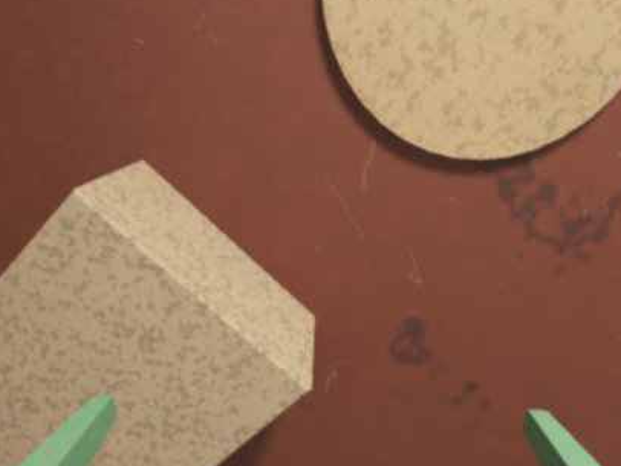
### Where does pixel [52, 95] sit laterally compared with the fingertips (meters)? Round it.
Left: 0.08 m

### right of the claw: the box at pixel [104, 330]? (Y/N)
N

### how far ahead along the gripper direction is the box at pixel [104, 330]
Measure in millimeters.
21 mm

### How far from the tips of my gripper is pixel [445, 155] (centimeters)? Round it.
9 cm

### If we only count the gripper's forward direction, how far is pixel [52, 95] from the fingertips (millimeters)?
65 mm

